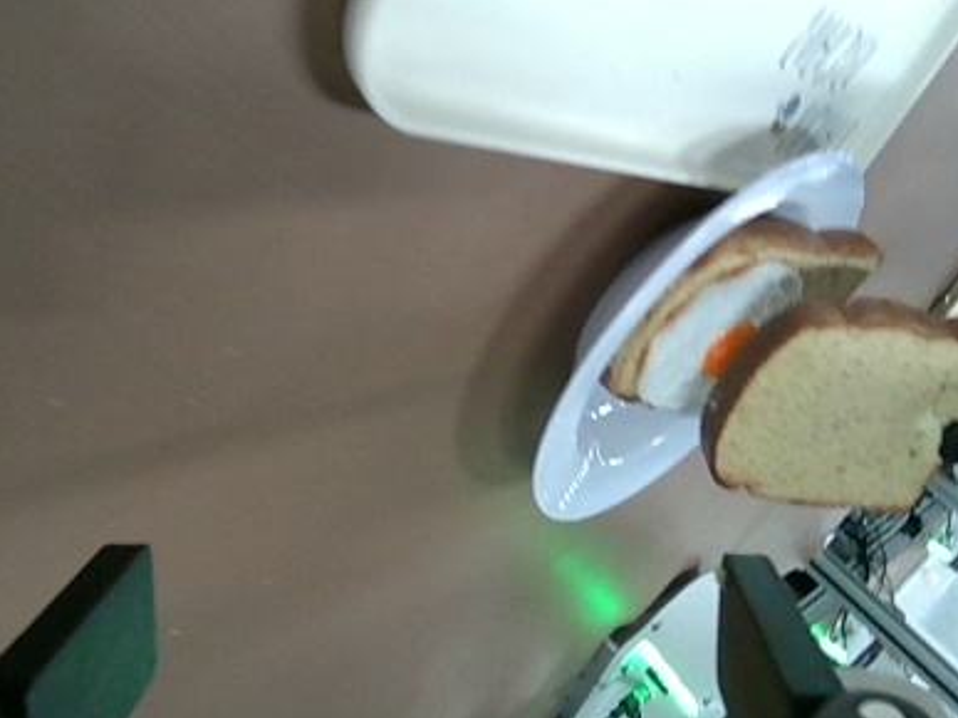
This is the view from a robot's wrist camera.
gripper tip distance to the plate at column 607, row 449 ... 31.7 cm.
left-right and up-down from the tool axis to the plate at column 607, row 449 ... Right 6.4 cm, down 6.8 cm.
